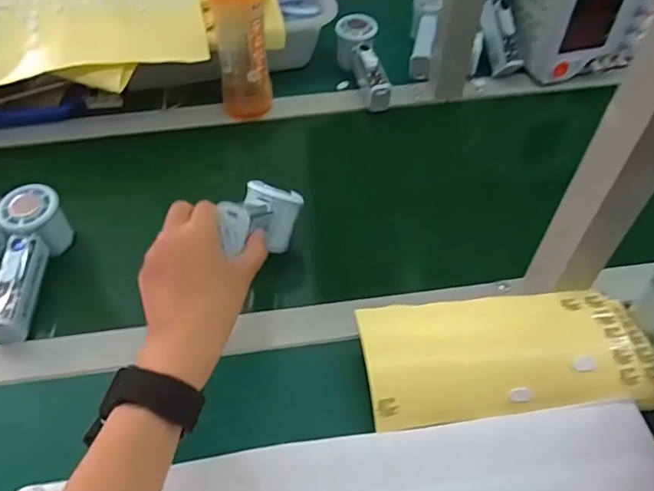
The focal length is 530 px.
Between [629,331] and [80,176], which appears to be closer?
[629,331]

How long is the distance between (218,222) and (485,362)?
0.798ft

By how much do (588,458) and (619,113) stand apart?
0.251m

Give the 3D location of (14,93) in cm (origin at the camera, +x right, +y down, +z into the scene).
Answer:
(-39.8, -19.4, 64.5)

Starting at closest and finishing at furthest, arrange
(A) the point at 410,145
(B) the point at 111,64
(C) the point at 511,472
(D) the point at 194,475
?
1. (D) the point at 194,475
2. (C) the point at 511,472
3. (B) the point at 111,64
4. (A) the point at 410,145

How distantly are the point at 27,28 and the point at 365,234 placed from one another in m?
0.681

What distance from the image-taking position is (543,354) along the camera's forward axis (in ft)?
1.456

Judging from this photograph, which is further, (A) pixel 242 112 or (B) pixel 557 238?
(A) pixel 242 112

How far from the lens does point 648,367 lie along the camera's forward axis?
1.476 feet

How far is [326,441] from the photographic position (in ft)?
1.279

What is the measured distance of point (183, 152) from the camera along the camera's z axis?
2.459 ft

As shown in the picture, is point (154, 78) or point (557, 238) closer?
point (557, 238)

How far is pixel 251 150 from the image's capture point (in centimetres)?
77.8

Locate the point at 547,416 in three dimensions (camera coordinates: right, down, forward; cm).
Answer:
(17.2, 13.4, 42.5)

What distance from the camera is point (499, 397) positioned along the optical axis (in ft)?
1.405

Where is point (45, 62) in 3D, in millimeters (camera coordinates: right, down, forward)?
(-332, -216, 601)

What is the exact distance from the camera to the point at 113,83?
0.606 m

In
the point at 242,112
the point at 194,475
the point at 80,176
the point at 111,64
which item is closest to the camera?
the point at 194,475

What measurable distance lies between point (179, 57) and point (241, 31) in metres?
0.086

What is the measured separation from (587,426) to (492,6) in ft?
1.783

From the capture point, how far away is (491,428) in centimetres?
41.9

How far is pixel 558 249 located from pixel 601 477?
0.176 metres

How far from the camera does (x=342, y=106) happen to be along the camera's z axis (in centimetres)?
71.3
